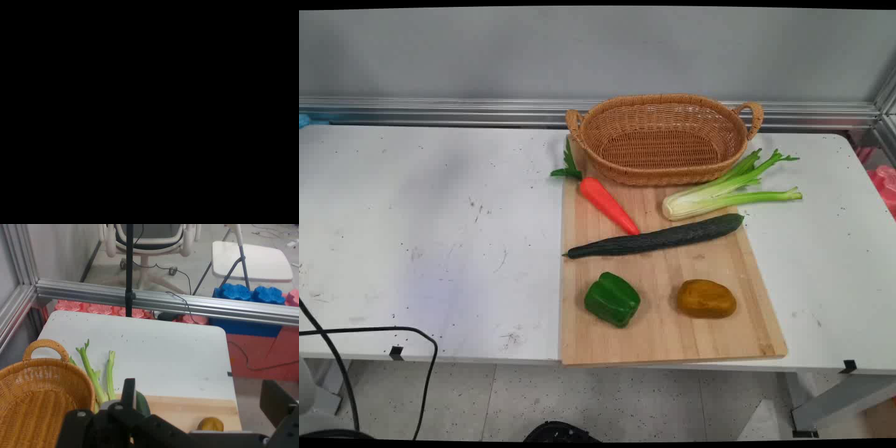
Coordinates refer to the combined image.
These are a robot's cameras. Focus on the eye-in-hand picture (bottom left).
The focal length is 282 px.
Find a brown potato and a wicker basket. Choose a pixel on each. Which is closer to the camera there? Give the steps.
Brown potato: pixel (210, 425), depth ≈ 60.4 cm
Wicker basket: pixel (39, 392), depth ≈ 69.9 cm
Compare the depths: 60.4 < 69.9
Closer to the camera: brown potato
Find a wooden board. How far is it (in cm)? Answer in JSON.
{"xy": [187, 408], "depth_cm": 69.6}
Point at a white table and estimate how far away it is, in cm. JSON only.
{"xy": [177, 359], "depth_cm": 80.5}
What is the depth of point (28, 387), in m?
0.69
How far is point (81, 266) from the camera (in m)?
2.15
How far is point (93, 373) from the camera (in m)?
0.73
